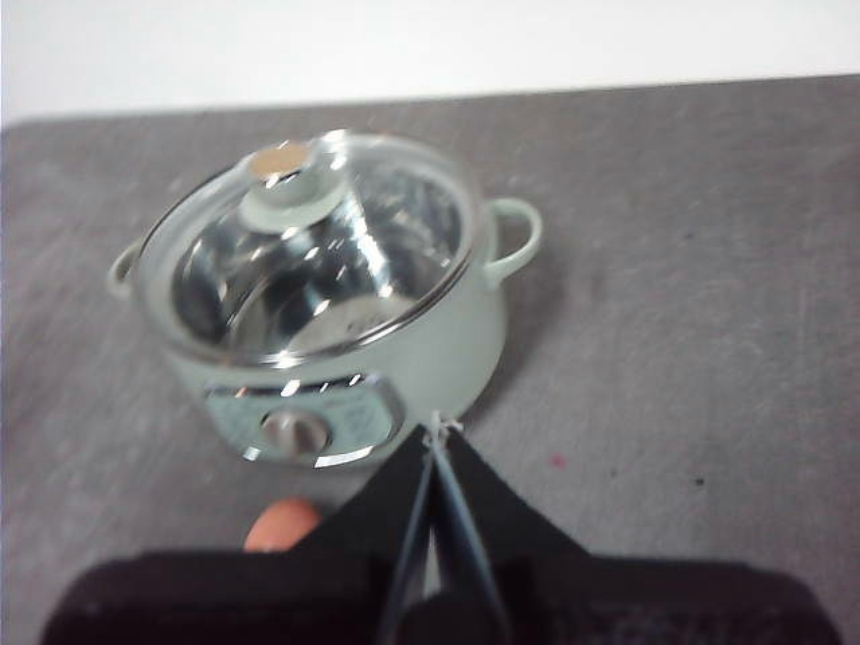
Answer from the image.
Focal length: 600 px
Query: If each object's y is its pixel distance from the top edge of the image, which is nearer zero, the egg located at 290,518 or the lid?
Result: The lid
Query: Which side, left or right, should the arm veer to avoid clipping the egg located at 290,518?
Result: Right
